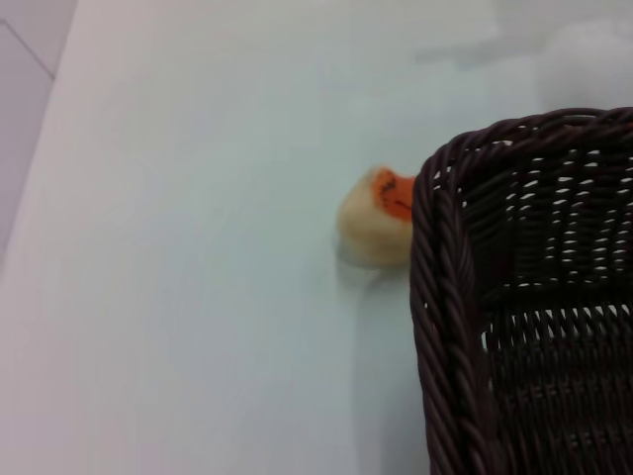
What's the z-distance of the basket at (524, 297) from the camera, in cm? around 34.1cm
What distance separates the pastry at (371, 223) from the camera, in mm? around 364mm
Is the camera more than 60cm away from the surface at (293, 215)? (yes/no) no
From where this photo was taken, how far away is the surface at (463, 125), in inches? around 17.4in
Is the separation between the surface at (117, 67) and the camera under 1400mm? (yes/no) yes
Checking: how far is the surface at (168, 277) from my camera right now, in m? around 0.425m
